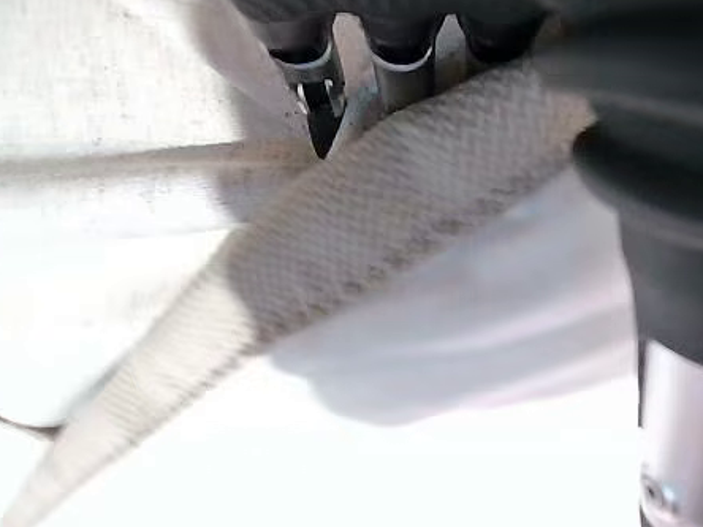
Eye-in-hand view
Ranking the spot at pixel (x=699, y=315) and the spot at pixel (x=615, y=231) by depth, the farther comes out as the spot at pixel (x=615, y=231).
Relative to the camera, the spot at pixel (x=445, y=2) sits at a depth of 3 in.
Seen from the camera, of the spot at pixel (x=56, y=37) and the spot at pixel (x=499, y=15) the further one is the spot at pixel (x=56, y=37).
